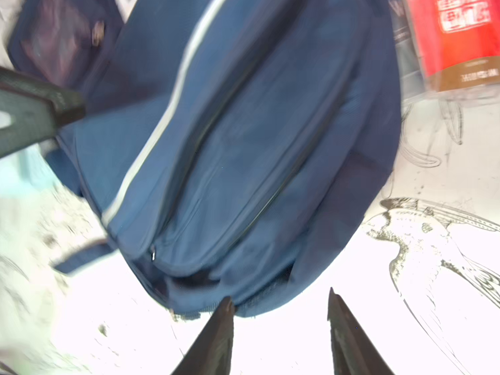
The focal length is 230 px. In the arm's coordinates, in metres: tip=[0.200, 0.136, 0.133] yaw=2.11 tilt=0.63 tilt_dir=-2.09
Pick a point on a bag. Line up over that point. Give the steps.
Bag: at (226, 156)
Going straight down, the gripper lands at: (311, 263)
Gap right in the image ≈ -0.042 m
Gap up in the image ≈ 0.067 m
Image right, in the arm's axes = (cos(yaw), sin(yaw)) = (cos(2.11), sin(2.11)) = (-0.513, 0.858)
Image up, in the arm's axes = (-sin(yaw), cos(yaw)) = (-0.858, -0.513)
Move = gap right × image right + gap up × image up = -0.042 × (-0.513, 0.858) + 0.067 × (-0.858, -0.513) = (-0.036, -0.070) m
New position = tip + move = (0.200, 0.136) + (-0.036, -0.070) = (0.164, 0.066) m
Distance to move = √((-0.036)² + (-0.070)²) = 0.079 m
Lined up already (within 0.02 m)? 0.079 ≥ 0.02, so no
